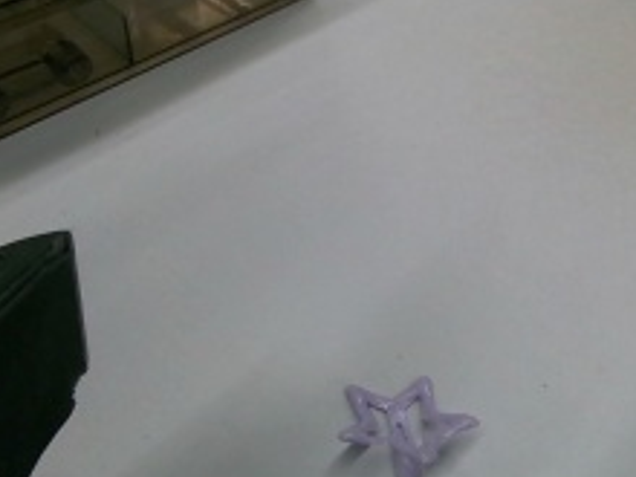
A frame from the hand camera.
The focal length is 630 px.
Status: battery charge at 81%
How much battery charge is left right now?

The battery charge is at 81%.

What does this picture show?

A light purple star-shaped object rests on a white surface, with a dark object at the left edge and a brownish, see-through-looking item in the top left corner.

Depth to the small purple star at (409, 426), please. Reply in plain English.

The scene depth at the small purple star at (409, 426) is 141 millimeters.

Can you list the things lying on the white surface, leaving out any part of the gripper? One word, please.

Star

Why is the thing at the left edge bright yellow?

It isn't yellow; the thing at the left edge is very dark, nearly black.

